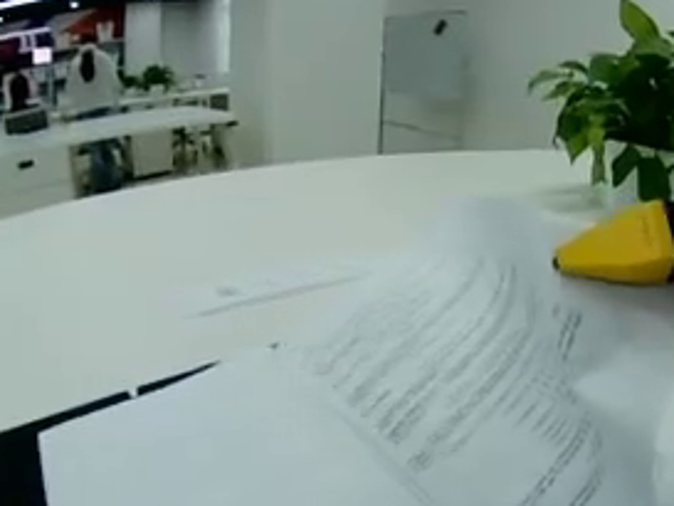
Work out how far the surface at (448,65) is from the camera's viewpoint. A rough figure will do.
3.1 metres
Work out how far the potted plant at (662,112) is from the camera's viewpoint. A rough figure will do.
0.7 metres
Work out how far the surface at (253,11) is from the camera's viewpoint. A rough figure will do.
2.7 metres
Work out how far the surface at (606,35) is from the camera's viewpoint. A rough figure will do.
2.2 metres
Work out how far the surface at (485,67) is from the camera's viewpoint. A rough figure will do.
3.0 metres
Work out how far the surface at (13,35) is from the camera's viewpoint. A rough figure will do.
3.9 metres
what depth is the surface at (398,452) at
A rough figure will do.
0.3 metres
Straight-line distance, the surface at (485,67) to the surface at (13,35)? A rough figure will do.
4.1 metres
